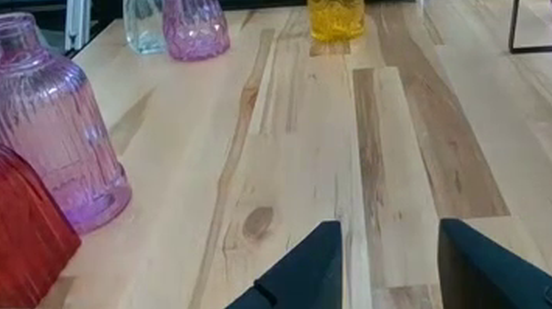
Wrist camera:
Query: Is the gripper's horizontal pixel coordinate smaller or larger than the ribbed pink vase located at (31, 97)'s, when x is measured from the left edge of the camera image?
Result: larger
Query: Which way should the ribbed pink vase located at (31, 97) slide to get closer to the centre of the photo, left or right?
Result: right
